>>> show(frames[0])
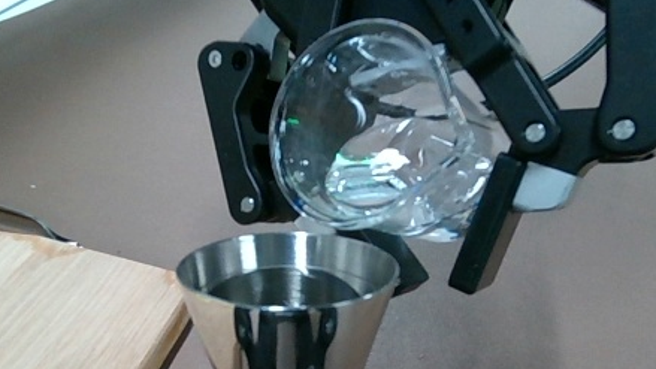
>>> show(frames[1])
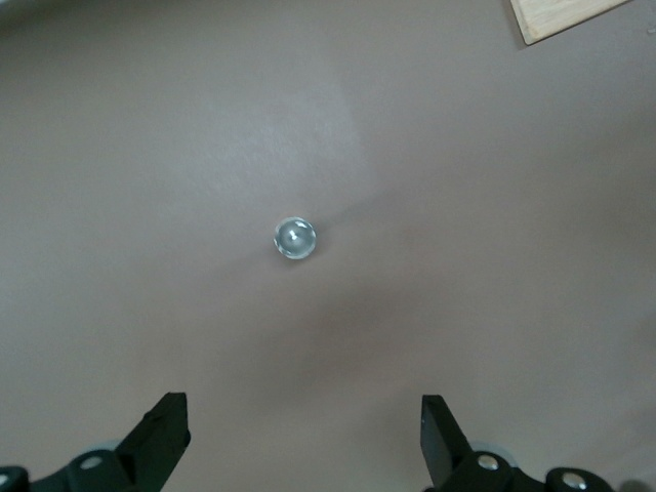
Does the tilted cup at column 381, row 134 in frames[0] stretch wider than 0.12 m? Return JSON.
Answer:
{"answer": false}
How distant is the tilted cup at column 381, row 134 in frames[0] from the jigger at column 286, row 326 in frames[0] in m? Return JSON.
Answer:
{"answer_m": 0.085}
